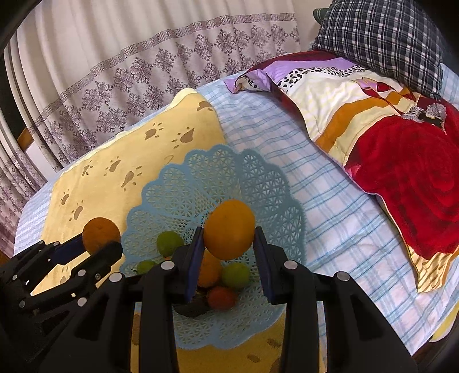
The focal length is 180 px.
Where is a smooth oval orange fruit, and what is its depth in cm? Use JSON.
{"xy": [230, 225], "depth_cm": 10.9}
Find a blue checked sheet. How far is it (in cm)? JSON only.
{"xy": [349, 235], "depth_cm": 15.4}
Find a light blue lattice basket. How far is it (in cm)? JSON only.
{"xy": [177, 202], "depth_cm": 23.4}
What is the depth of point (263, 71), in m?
0.301
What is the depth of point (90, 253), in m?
0.116
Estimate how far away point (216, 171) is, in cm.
21.6
